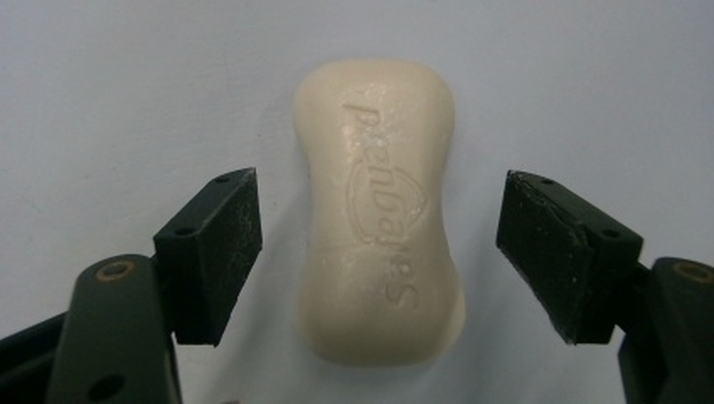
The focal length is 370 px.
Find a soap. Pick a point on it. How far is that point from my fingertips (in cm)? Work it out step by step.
Where the fingertips would meet: pixel (373, 186), depth ~ 10.8 cm
Soap: pixel (379, 290), depth ~ 9.9 cm
Ahead = object depth - fingertip depth = 9.9 - 10.8 = -0.9 cm
Right of the fingertips ~ 0.1 cm
Down from the fingertips ~ 2.9 cm
Total distance = sqrt(ahead**2 + right**2 + down**2) = sqrt((-0.9)**2 + 0.1**2 + 2.9**2) = 3.0 cm
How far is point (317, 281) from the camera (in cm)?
10.5
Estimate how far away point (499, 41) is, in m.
0.143
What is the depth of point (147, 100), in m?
0.133
